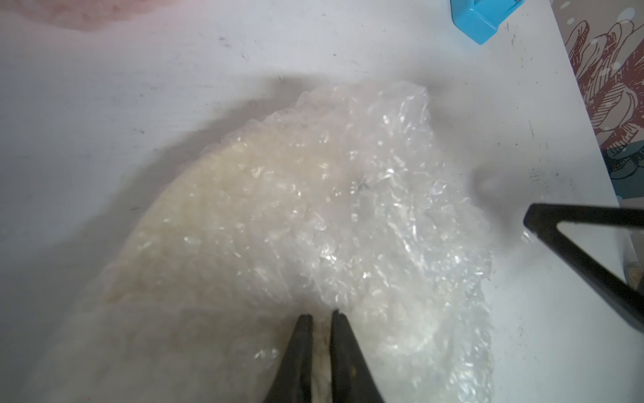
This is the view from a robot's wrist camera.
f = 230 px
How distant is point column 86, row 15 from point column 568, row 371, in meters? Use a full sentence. Going straight from point column 568, row 371 to point column 86, row 15 covers 0.388 meters.
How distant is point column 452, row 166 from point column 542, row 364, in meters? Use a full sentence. Going straight from point column 542, row 364 to point column 452, row 166 covers 0.170 meters.
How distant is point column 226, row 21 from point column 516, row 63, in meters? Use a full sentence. Going straight from point column 516, row 63 to point column 226, row 21 covers 0.327 meters.
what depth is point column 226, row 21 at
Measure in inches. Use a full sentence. From the viewpoint of this photo, point column 226, row 21 is 4.3 inches away.
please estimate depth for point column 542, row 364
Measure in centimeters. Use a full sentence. The range from the camera to point column 542, row 364 is 18.3 centimeters.
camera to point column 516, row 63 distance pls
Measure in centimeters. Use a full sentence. Point column 516, row 63 lies at roughly 26.7 centimeters from the camera.
